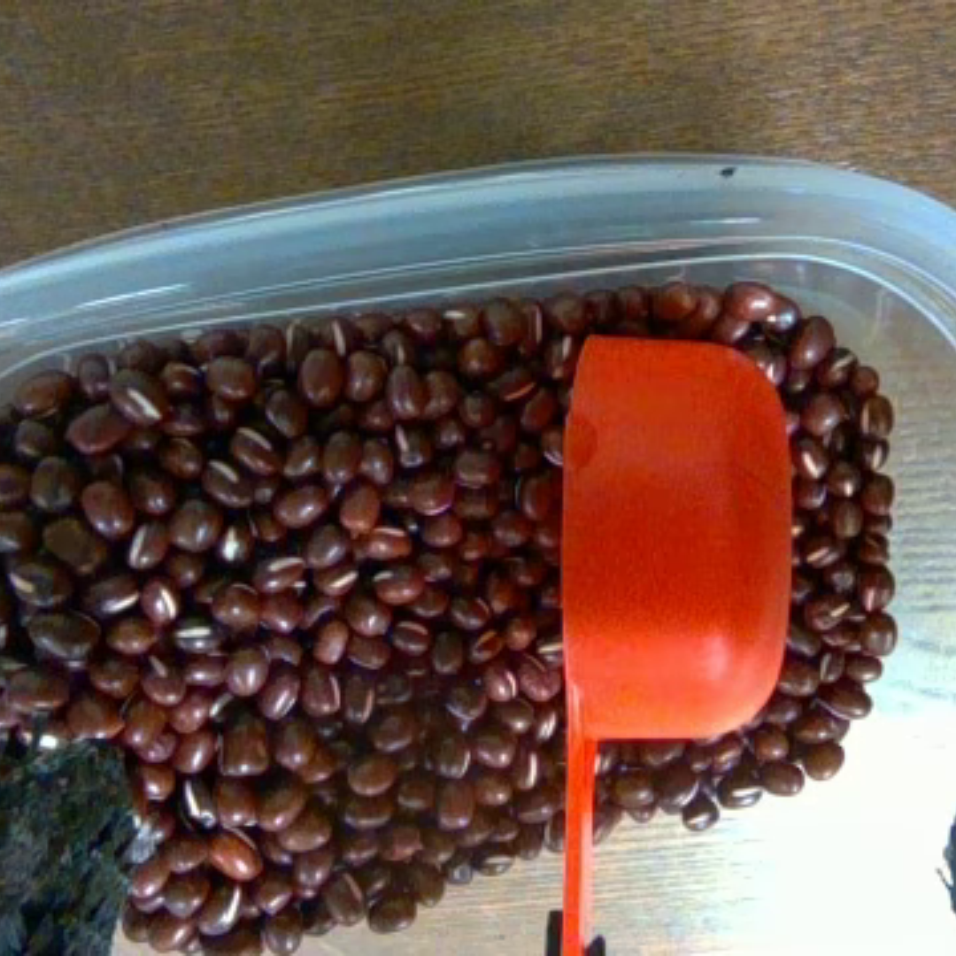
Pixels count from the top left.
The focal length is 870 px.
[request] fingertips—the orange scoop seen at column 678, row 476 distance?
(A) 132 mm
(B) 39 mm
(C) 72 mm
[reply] B
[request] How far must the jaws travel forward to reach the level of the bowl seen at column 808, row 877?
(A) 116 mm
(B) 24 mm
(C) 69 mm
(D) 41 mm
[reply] C
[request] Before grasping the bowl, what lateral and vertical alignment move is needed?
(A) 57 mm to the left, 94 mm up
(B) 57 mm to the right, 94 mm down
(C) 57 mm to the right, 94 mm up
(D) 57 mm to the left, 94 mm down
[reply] B
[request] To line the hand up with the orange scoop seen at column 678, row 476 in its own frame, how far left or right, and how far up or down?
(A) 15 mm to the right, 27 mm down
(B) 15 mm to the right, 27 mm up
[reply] B
